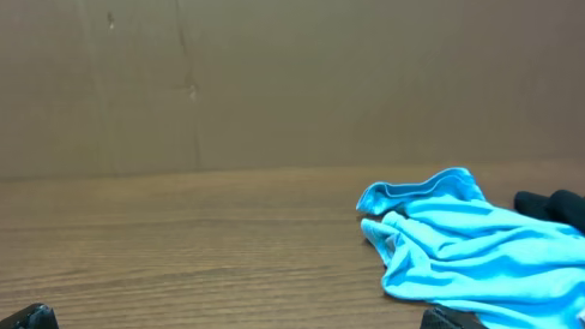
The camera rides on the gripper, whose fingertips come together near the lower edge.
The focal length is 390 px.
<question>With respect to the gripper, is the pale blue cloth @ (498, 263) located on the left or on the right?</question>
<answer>right</answer>
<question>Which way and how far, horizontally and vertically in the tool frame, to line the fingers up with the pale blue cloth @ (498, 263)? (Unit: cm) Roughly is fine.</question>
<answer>right by 23, down by 14</answer>
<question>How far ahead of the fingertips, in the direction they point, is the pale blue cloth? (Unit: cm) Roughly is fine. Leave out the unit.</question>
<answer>22</answer>
